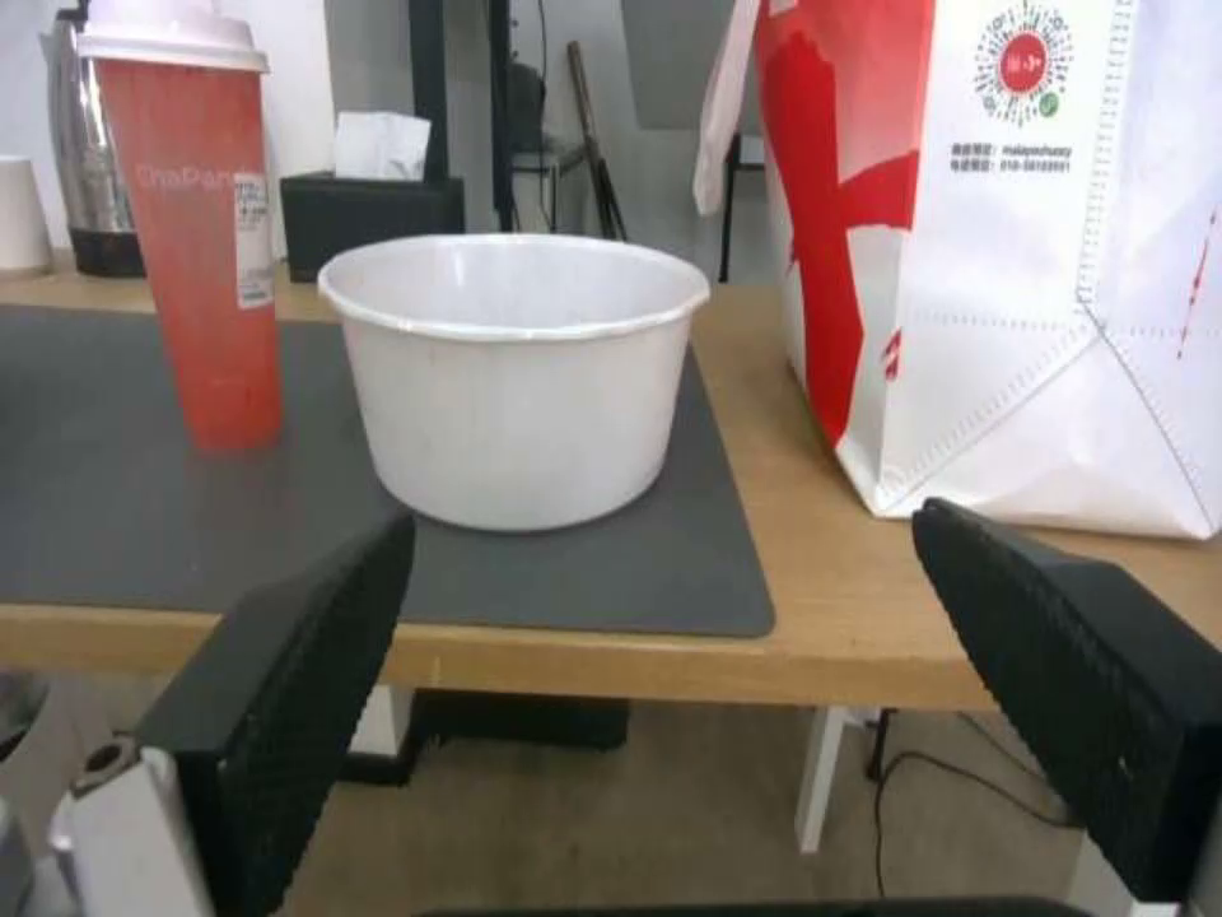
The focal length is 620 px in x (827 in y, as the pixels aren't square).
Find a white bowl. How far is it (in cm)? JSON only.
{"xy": [514, 375], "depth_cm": 29.0}
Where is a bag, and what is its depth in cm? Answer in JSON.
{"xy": [1020, 255], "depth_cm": 33.1}
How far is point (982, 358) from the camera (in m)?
0.346
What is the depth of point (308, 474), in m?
0.382
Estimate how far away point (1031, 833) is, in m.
1.240
